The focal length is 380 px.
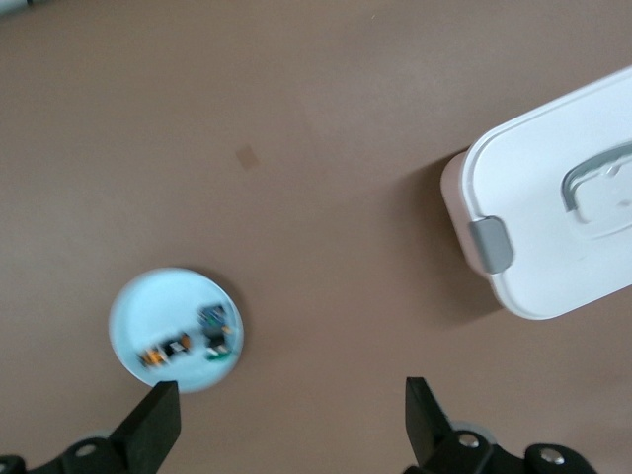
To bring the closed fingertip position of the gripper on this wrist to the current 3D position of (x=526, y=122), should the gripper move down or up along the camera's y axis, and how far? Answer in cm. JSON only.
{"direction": "up", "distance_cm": 19.0}

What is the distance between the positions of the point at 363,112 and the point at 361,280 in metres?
0.247

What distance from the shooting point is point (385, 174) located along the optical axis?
0.560 meters

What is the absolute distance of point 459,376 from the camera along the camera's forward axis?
611 mm

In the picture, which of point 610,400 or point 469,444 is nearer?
point 469,444

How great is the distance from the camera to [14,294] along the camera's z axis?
0.547 metres

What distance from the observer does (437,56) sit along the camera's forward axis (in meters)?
0.543

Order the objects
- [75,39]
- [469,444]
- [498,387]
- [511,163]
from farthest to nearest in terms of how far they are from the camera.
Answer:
[498,387], [75,39], [511,163], [469,444]

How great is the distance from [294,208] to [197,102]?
0.654 ft

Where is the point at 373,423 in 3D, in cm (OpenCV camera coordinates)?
(8.8, 29.3, 61.3)

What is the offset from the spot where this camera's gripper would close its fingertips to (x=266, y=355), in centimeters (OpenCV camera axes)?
(-7.1, 11.3, 42.1)

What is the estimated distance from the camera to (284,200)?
1.821 feet

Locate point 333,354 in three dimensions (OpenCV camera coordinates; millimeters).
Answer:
(22, 174, 592)

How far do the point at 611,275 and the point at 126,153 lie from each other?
0.637 meters

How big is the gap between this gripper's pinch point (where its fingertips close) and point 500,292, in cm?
35.2

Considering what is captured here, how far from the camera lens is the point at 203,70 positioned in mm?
523

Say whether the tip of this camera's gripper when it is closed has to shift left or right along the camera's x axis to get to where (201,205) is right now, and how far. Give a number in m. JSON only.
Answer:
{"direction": "left", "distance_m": 0.158}

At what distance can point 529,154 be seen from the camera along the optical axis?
0.414 metres

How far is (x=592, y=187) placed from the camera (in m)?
0.425

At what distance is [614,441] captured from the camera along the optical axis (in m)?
0.646

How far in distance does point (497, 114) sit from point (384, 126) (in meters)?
0.169

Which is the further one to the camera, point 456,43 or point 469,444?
point 456,43

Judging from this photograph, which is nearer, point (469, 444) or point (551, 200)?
point (469, 444)

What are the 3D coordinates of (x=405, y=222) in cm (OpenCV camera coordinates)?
(12.8, -2.8, 57.2)

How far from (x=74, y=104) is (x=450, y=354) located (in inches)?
26.00

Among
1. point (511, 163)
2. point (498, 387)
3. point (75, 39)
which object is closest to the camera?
point (511, 163)

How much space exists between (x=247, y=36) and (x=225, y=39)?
3.0 centimetres
